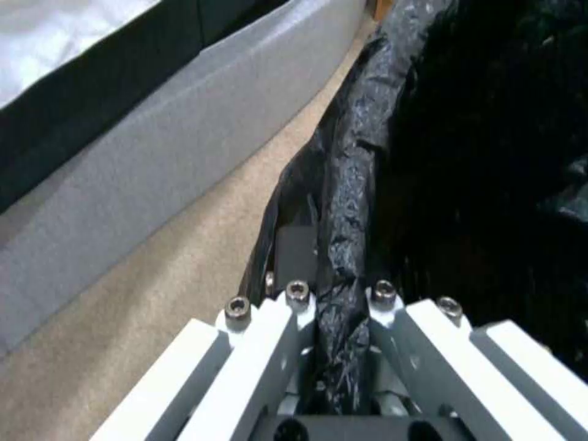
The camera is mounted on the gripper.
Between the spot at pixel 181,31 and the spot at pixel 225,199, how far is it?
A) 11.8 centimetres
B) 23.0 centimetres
B)
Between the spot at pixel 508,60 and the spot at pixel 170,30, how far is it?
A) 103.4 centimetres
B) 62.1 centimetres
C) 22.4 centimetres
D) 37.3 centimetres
D)
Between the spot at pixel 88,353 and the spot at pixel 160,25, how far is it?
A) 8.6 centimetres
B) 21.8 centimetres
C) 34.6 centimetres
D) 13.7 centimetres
C)
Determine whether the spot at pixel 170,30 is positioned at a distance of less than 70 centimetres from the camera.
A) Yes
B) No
A)
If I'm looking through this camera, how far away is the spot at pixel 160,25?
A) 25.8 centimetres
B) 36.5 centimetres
B)
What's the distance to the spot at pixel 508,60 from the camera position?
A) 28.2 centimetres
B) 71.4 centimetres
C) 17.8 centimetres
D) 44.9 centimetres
C)
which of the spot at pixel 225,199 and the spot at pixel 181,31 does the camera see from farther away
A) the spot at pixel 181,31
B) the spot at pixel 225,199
B)
